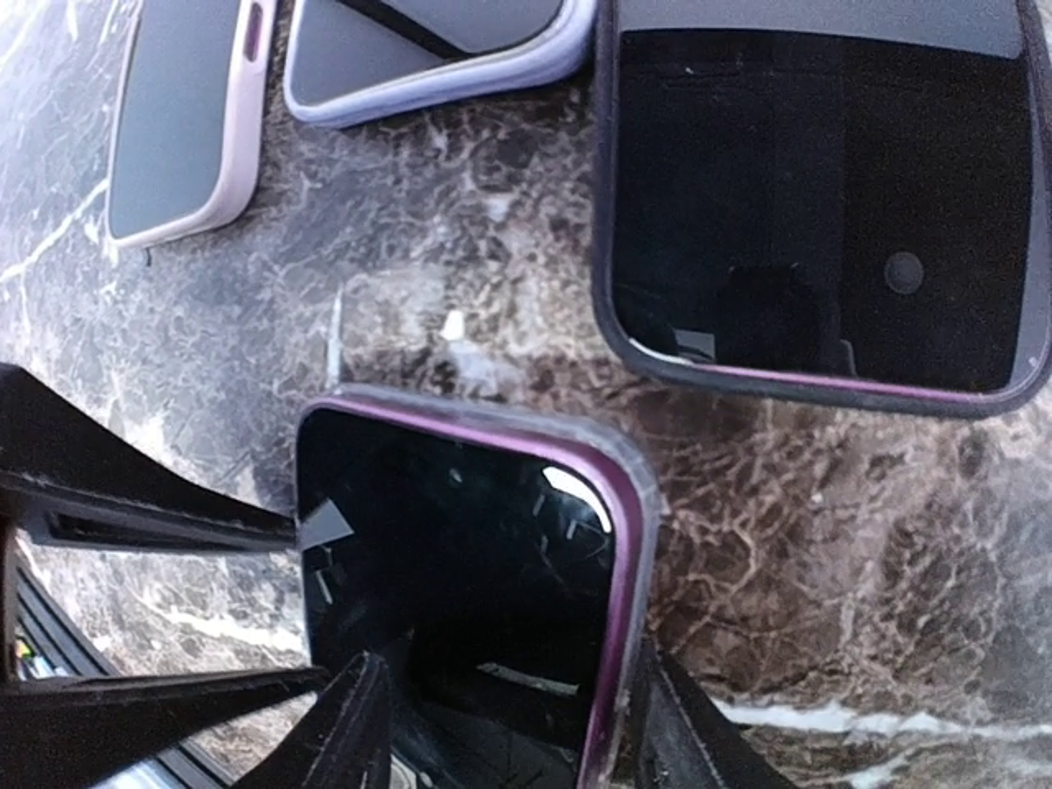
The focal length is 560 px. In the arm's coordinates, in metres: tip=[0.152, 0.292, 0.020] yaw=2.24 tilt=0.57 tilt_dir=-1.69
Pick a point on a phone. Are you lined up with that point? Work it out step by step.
Phone: pixel (477, 538)
Where the gripper would land: (512, 681)
Gap right in the picture: about -0.004 m
Gap up in the picture: about 0.029 m
Picture right, in the arm's axes = (cos(yaw), sin(yaw)) = (cos(2.24), sin(2.24)) = (-0.620, 0.784)
Picture up, in the arm's axes = (-sin(yaw), cos(yaw)) = (-0.784, -0.620)
Move = gap right * picture right + gap up * picture up = -0.004 * (-0.620, 0.784) + 0.029 * (-0.784, -0.620) = (-0.020, -0.021) m
New position = tip + move = (0.152, 0.292) + (-0.020, -0.021) = (0.132, 0.271) m
Length of the move = sqrt((-0.020)^2 + (-0.021)^2) = 0.029 m
Lined up (within 0.02 m)? 0.029 >= 0.02, so no
